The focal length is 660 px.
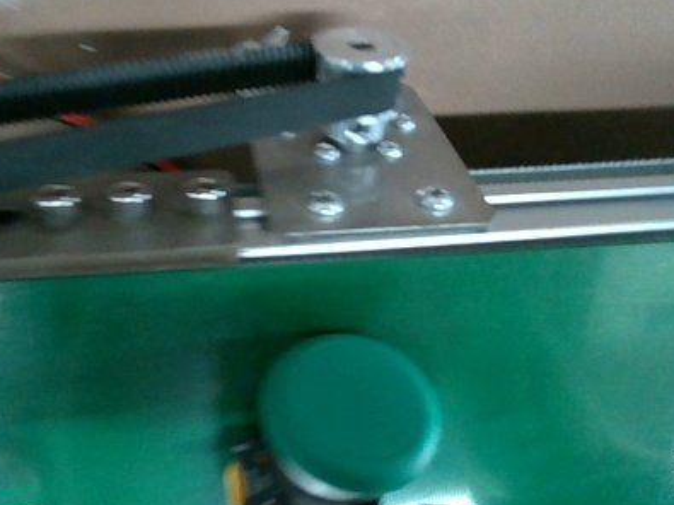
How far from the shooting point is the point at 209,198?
13.3 cm

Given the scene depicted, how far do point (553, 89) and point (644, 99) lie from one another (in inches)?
1.28

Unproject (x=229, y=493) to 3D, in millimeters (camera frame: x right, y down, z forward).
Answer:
(-29, 65, 174)

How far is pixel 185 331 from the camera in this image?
0.141 m

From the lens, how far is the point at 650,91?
0.704 feet

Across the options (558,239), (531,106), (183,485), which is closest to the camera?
(558,239)

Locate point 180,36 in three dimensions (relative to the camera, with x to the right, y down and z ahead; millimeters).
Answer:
(-41, -55, 168)

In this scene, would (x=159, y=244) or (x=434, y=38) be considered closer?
(x=159, y=244)

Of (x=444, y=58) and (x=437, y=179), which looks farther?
(x=444, y=58)

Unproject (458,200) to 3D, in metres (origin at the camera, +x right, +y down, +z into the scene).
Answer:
(0.026, -0.011, 0.149)

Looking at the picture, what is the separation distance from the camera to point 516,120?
209 mm

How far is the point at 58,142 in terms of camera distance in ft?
0.382

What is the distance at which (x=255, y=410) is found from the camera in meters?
0.162

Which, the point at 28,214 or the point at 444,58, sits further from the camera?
the point at 444,58

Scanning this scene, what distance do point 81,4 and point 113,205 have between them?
0.203ft

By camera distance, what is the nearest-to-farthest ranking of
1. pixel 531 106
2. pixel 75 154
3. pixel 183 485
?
pixel 75 154
pixel 183 485
pixel 531 106

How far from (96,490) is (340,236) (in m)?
0.101

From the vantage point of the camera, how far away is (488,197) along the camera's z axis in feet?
0.504

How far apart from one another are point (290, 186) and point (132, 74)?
4.2cm

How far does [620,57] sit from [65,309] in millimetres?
171

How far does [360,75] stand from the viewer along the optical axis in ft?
0.475

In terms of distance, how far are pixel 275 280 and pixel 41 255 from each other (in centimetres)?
4.6

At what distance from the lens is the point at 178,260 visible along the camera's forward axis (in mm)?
129
